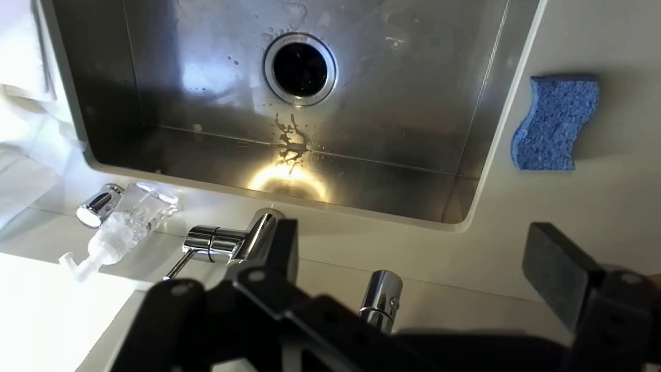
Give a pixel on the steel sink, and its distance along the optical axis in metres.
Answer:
(386, 103), 0.683 metres

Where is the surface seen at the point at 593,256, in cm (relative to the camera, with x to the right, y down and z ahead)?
(35.4, 9.5, 57.2)

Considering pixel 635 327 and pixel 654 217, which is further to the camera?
pixel 654 217

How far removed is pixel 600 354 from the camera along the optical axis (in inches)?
3.15

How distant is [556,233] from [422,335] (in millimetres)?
77

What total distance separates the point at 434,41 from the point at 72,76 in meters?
0.50

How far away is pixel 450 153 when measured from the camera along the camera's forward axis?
707mm

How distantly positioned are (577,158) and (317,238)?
35.4 centimetres

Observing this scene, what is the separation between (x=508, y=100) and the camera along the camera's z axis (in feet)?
1.57

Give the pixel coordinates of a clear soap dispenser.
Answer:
(127, 227)

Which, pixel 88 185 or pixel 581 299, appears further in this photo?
pixel 88 185

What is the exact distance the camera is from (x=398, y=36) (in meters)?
0.62

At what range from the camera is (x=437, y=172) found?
730 millimetres

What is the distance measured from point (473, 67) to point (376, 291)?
42.3cm

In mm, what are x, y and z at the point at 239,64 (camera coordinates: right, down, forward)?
(-147, -196, 690)

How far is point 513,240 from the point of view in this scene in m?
0.58

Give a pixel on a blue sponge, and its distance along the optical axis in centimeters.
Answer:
(557, 123), 46.2 centimeters

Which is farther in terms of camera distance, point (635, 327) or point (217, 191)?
point (217, 191)

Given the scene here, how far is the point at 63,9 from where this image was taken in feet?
1.79

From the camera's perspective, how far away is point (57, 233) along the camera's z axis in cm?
65.7
